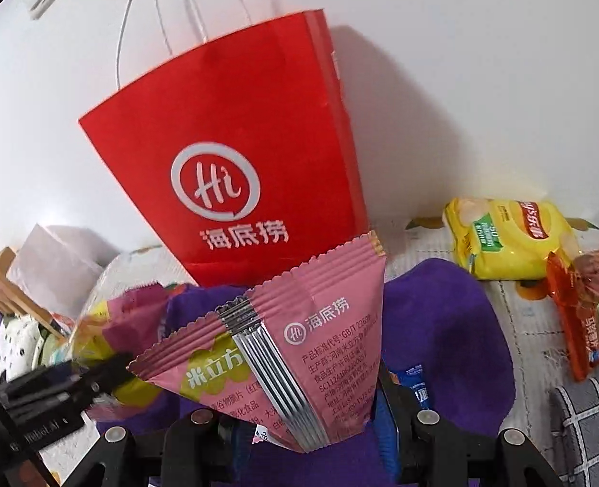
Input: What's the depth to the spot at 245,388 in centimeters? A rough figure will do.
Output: about 7 cm
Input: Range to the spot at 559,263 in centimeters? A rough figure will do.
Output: about 21 cm
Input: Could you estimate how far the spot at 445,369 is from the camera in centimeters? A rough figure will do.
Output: about 21 cm
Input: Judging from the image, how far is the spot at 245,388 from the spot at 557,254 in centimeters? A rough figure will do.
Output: about 32 cm
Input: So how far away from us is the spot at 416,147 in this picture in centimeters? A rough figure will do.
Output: about 31 cm
